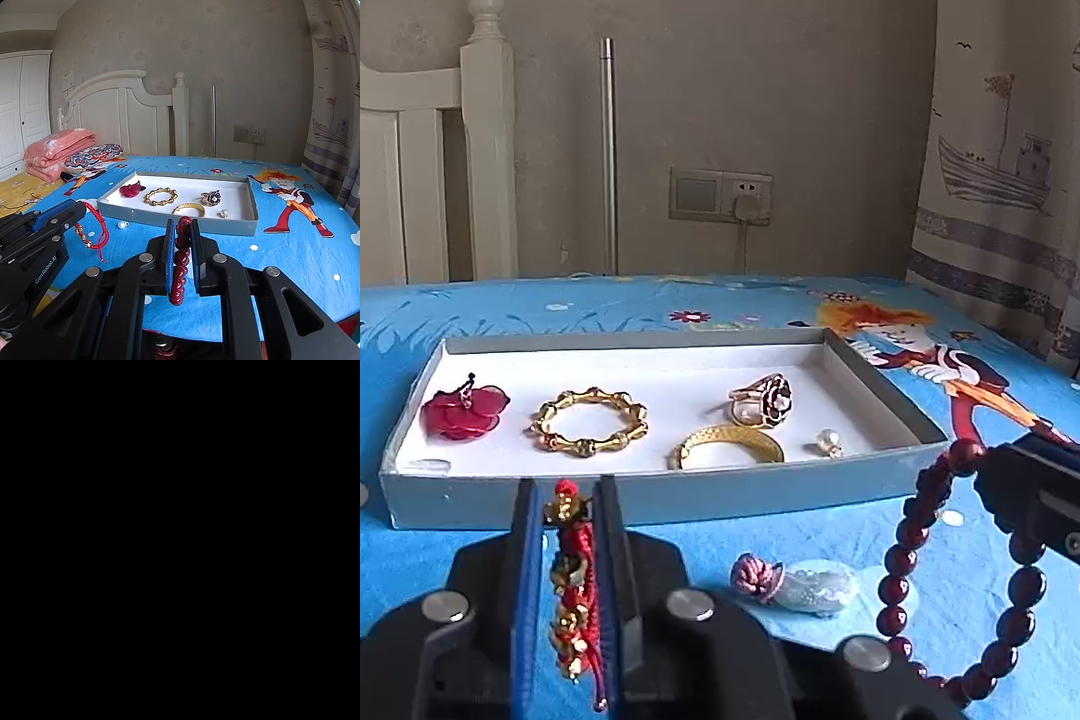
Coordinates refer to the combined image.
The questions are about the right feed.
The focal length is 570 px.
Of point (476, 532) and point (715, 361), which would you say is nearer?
point (476, 532)

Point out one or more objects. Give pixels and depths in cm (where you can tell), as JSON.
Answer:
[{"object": "red cord bracelet", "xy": [576, 581]}, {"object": "pearl", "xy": [830, 442], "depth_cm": 33.5}, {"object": "gold bamboo bangle", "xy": [589, 424]}, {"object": "pale pendant", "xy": [798, 581], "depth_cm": 23.0}, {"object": "dark red bead bracelet", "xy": [961, 572]}, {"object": "flower ring", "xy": [766, 396]}]

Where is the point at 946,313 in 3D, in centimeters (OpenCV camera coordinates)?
(27.6, -5.3, 65.0)

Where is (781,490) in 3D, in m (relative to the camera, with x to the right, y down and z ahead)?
(0.032, 0.063, 0.279)

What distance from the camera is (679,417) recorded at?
0.362 meters

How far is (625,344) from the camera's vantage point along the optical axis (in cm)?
40.9

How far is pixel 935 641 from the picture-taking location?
21.3 centimetres

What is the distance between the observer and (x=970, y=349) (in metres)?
0.545

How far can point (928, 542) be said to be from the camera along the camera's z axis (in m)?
0.275

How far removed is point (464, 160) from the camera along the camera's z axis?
0.866m

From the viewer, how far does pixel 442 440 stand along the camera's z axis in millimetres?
303

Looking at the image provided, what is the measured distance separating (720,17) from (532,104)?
0.360m

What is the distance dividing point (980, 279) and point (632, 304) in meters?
0.458

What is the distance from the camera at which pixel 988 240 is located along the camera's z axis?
685mm

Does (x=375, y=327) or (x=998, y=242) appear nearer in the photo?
(x=375, y=327)

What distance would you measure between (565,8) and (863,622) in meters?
0.969

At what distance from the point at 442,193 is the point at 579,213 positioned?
244mm
